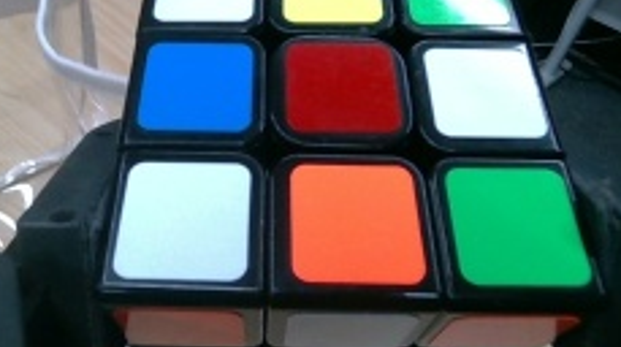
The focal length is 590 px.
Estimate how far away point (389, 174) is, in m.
0.073
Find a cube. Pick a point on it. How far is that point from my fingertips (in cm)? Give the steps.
Where the fingertips would meet: pixel (317, 145), depth ≈ 11.2 cm
Cube: pixel (348, 128), depth ≈ 7.6 cm
Forward = object depth − fingertip depth = 7.6 − 11.2 = -3.6 cm
Right of the fingertips ≈ 0.1 cm
Down from the fingertips ≈ -0.4 cm
Straight-line distance = √(forward² + right² + down²) = √((-3.6)² + 0.1² + (-0.4)²) = 3.6 cm
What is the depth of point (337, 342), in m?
0.075
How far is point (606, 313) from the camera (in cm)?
6.7
